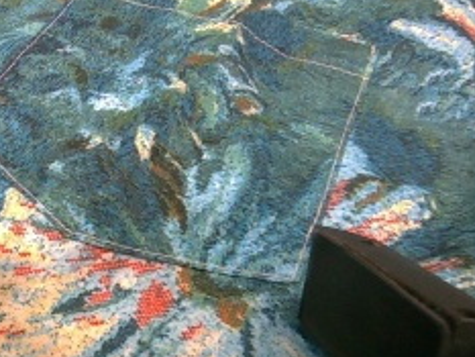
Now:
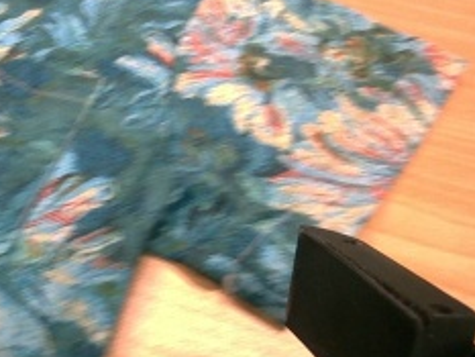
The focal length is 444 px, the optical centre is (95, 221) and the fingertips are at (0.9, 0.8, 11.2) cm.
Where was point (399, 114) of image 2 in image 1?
out of view
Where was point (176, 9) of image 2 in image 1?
out of view
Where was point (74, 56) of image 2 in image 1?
[323, 13]
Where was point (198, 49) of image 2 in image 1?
out of view
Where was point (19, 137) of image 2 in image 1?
[275, 116]
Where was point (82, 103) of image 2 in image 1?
[358, 77]
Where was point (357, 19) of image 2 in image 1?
out of view
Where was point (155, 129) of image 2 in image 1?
[467, 126]
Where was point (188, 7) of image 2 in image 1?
out of view
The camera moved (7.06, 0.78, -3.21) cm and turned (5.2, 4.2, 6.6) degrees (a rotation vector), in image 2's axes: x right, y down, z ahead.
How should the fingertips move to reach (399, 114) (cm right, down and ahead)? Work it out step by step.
Match in image 1: out of view, so can't triangulate
Estimated depth ~ 17.6 cm
Right of the camera ~ 12.2 cm
Down from the camera ~ -4.3 cm
From the fingertips = (right, down, depth) - fingertips = (12.2, -4.3, 17.6) - (0.9, 0.8, 11.2) = (11.3, -5.1, 6.4) cm
Between the fingers? no
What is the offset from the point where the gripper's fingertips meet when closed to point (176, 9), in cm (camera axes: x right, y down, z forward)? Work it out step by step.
Match in image 1: out of view, so can't triangulate
Estimated depth ~ 20.1 cm
Right of the camera = (x - centre x) * depth / focal length = (176 - 95) * 20.1 / 444 = 3.7 cm
Down from the camera = (y - centre y) * depth / focal length = (9 - 221) * 20.1 / 444 = -9.6 cm
From the fingertips = (right, down, depth) - fingertips = (3.7, -9.6, 20.1) - (0.9, 0.8, 11.2) = (2.8, -10.4, 8.9) cm
Between the fingers? no
